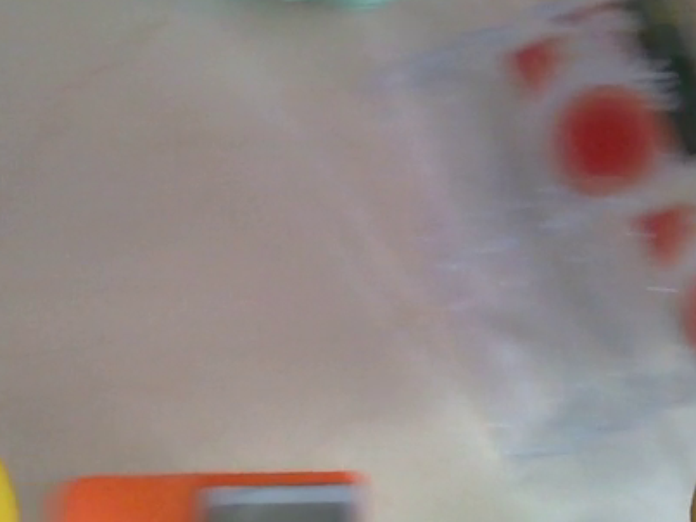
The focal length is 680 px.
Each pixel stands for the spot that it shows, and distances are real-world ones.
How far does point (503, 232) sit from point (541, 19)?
10.5cm

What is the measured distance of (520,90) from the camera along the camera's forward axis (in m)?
0.33

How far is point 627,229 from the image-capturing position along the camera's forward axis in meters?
0.33

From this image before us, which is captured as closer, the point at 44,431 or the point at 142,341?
the point at 44,431

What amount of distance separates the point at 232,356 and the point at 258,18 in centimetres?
15.4

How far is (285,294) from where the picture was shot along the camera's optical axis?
27.8 centimetres

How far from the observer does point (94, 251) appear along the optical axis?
0.766ft

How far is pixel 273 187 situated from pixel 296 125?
0.113ft

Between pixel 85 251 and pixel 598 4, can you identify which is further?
pixel 598 4

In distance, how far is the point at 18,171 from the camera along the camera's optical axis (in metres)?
0.22

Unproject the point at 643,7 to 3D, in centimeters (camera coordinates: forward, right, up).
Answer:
(31.4, 13.9, 11.9)

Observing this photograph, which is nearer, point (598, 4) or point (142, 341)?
point (142, 341)

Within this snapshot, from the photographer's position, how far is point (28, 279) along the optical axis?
21.8cm

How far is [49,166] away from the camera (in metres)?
0.23

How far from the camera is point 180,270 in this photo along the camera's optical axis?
25.1 centimetres

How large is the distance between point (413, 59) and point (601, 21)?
0.10 m

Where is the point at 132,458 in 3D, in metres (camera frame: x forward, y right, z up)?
(0.224, -0.071, -0.065)

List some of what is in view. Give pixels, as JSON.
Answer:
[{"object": "clear tray", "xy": [531, 341]}]
